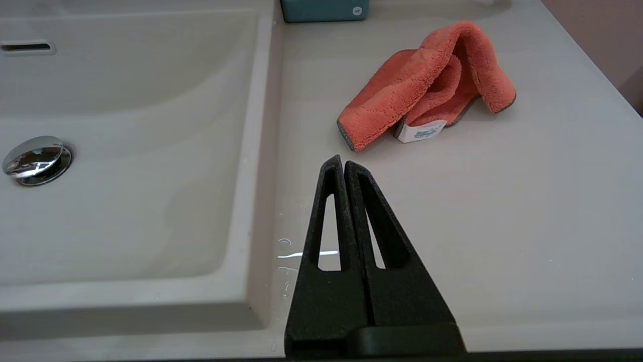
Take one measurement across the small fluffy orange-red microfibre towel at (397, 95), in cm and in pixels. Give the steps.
True span ≈ 15.6 cm
Opposite edges: (338, 117), (496, 60)
Span in the image = √((496 − 338)² + (117 − 60)²) = 168 px
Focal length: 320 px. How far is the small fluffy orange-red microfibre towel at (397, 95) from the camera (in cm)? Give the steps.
Depth = focal length × true span / span in the image = 320 × 15.6 / 168 = 29.7 cm
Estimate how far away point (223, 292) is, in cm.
18.3
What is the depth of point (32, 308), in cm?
18.0
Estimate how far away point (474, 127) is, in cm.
34.0
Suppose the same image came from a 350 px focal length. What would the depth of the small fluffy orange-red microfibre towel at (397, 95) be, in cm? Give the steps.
Depth = focal length × true span / span in the image = 350 × 15.6 / 168 = 32.5 cm
